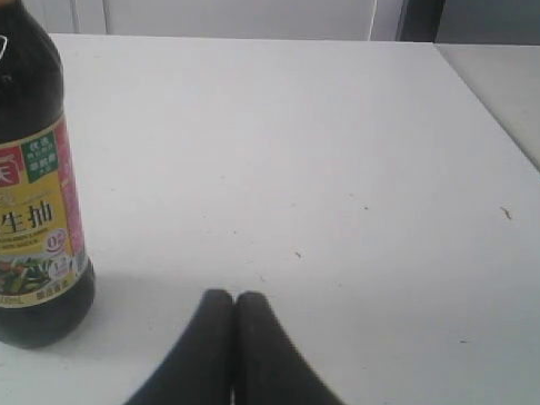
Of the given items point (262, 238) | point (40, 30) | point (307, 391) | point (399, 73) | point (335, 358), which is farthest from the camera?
point (399, 73)

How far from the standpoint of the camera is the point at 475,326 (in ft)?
1.109

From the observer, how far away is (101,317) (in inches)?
12.81

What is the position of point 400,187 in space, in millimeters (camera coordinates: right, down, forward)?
(105, -12, 451)

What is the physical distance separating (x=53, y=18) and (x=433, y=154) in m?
0.724

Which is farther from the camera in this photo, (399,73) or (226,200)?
(399,73)

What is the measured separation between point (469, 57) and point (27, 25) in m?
0.596

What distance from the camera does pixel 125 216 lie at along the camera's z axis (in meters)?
0.403

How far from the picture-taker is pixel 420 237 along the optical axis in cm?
40.2

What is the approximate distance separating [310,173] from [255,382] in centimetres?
38.5

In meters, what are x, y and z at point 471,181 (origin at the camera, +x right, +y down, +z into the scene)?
(0.165, -0.017, 0.463)

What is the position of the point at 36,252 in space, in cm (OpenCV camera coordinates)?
(-11.3, 2.4, 26.0)

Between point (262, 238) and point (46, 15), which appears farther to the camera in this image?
point (46, 15)

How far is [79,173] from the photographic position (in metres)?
0.446

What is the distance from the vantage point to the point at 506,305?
0.353 meters

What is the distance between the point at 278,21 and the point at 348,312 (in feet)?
2.364

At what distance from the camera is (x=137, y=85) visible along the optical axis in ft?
1.919

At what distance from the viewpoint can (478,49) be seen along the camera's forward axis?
717 millimetres

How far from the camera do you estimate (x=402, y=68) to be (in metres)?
0.648

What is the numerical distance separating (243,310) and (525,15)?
3.294ft

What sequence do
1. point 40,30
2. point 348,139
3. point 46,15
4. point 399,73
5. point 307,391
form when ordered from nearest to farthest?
point 307,391 → point 40,30 → point 348,139 → point 399,73 → point 46,15

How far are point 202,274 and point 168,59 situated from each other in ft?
1.205

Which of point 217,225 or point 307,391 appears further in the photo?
point 217,225
